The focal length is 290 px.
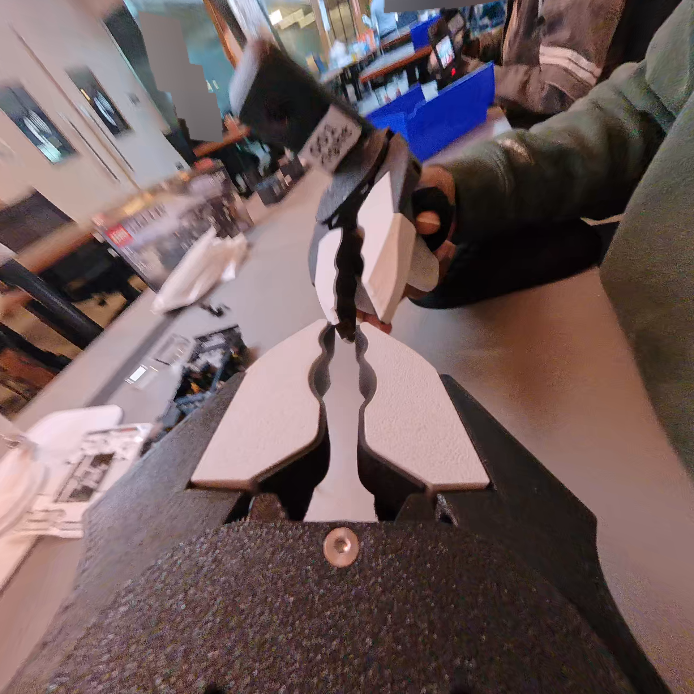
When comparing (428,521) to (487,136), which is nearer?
(428,521)

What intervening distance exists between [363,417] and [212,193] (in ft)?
2.226

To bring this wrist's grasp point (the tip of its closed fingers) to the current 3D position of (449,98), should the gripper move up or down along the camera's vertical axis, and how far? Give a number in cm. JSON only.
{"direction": "up", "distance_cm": 50.2}

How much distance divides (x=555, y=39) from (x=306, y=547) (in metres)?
1.017

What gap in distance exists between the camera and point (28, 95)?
361.6cm

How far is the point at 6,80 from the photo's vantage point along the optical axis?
3.455 m

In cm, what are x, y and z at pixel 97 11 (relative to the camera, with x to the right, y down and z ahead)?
(-360.3, -485.0, 420.3)

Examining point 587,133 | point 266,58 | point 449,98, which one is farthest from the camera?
point 449,98

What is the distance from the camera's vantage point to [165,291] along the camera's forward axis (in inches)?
18.89

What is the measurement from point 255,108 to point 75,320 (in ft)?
1.958

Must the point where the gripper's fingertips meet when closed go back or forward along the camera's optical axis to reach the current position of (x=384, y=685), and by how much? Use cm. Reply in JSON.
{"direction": "back", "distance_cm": 10.7}

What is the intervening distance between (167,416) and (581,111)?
1.563 feet

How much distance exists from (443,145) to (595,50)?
344 millimetres

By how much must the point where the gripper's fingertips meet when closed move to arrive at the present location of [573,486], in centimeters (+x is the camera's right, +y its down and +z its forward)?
(12.8, 8.8, 2.0)

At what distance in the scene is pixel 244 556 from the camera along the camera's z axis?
4.8 cm

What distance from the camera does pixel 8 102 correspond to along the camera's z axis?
346.7cm

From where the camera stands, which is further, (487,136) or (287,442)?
(487,136)

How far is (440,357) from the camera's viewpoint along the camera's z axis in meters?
0.255

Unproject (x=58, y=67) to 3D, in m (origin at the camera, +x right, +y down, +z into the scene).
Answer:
(-3.840, -3.715, 3.869)

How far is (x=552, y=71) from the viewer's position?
661 millimetres

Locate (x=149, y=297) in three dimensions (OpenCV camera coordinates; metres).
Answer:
(-0.415, -0.104, 0.613)

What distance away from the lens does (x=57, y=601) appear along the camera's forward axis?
0.724ft

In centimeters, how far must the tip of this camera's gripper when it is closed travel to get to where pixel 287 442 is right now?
8.0

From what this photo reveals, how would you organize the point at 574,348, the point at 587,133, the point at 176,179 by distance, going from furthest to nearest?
the point at 176,179, the point at 587,133, the point at 574,348

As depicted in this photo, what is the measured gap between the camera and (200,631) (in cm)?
4.0

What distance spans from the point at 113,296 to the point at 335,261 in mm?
2835

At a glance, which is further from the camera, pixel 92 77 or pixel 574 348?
pixel 92 77
